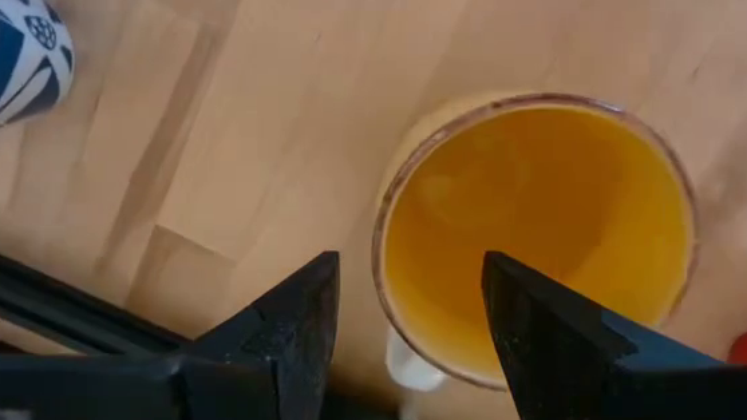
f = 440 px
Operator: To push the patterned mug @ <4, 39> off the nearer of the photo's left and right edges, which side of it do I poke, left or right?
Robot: right
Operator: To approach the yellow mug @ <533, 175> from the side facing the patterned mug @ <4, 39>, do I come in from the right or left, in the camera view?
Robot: left
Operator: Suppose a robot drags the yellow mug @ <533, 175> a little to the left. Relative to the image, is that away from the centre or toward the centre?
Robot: toward the centre
